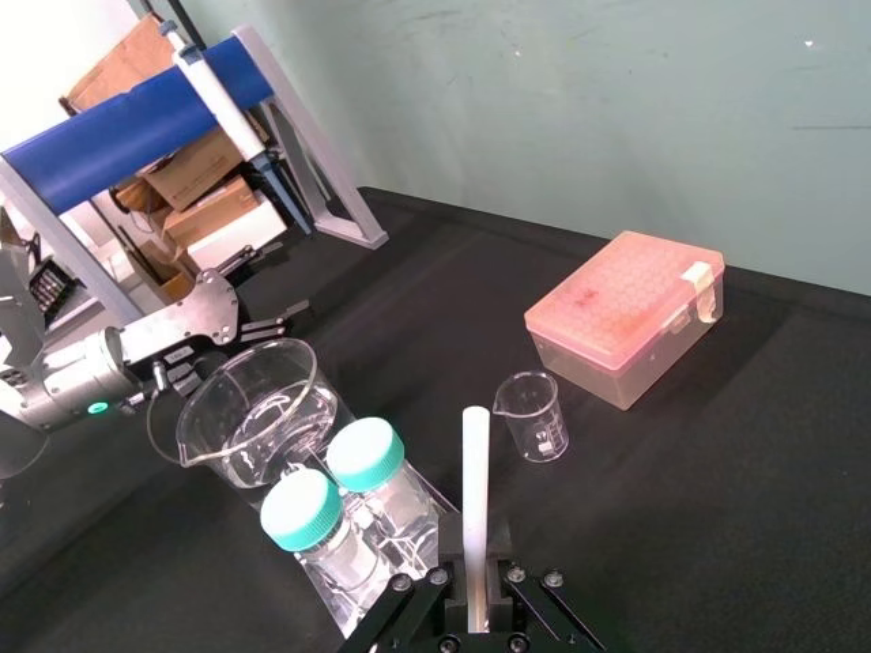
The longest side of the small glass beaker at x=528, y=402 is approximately six centimetres.
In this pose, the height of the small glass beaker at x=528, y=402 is five centimetres.
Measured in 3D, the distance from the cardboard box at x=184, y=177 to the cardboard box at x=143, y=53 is thirty-seven centimetres.
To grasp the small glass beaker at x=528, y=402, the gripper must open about three centimetres.
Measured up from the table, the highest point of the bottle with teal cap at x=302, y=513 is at twelve centimetres.
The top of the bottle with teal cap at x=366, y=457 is twelve centimetres above the table.
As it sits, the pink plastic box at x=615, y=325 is six centimetres tall.
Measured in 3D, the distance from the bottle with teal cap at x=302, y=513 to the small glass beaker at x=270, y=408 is fifteen centimetres.
